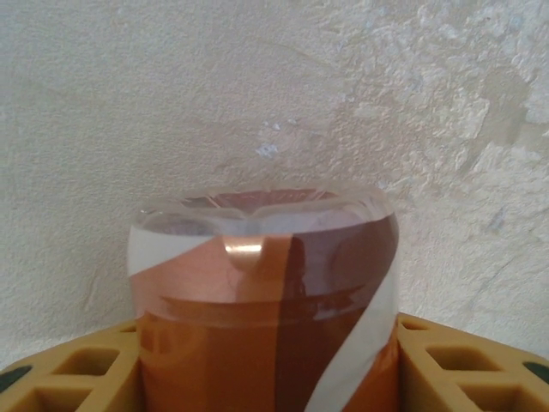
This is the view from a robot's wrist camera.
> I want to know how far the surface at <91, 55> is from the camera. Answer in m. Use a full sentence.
Measured from the camera, the surface at <91, 55> is 0.092m away.
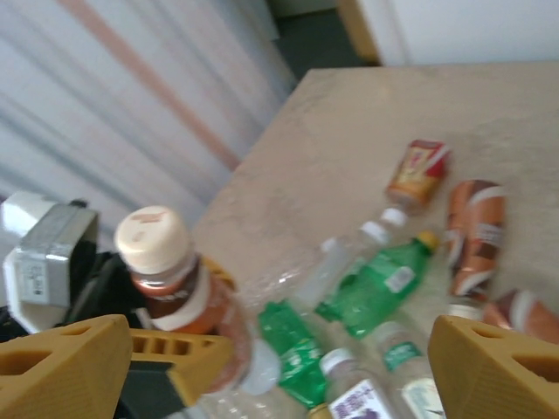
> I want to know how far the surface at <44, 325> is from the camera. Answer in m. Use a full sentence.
Measured from the camera, the surface at <44, 325> is 0.184m away.
